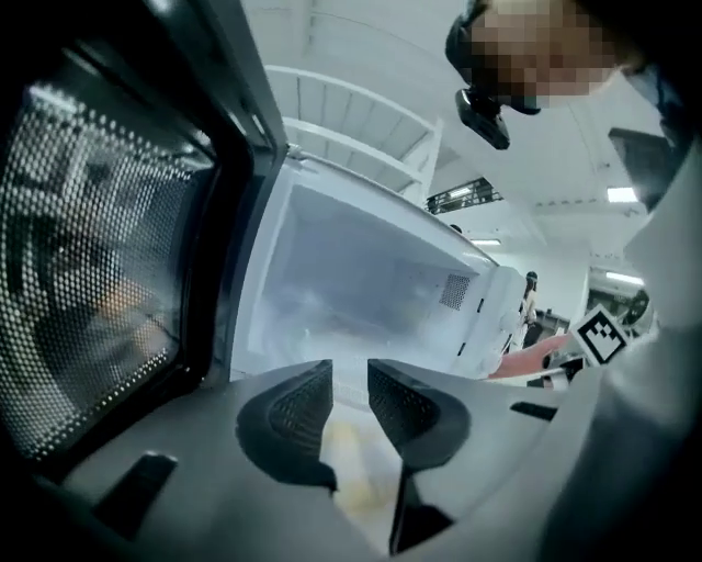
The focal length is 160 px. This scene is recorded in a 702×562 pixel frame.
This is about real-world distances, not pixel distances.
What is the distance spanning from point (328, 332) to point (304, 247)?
205mm

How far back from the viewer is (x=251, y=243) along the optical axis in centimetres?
11.8

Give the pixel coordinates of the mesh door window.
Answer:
(89,274)

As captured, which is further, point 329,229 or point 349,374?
point 329,229

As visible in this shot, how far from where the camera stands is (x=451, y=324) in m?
0.24

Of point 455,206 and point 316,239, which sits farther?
point 455,206

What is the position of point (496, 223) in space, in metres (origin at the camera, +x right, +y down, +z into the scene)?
(3.426, -1.349, 3.005)

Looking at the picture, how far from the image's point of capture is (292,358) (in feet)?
0.56

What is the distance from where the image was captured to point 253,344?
16.0cm

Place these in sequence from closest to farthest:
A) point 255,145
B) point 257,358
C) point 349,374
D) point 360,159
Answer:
point 255,145 < point 257,358 < point 349,374 < point 360,159

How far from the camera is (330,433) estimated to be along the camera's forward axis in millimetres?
137

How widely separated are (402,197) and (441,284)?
0.20 m

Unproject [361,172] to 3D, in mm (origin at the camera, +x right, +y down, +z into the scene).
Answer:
(78, -724, 991)

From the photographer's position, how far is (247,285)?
13.7 cm

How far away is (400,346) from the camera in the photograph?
305 mm

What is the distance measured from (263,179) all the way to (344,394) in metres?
0.25

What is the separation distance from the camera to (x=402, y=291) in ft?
1.28

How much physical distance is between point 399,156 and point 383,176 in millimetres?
515
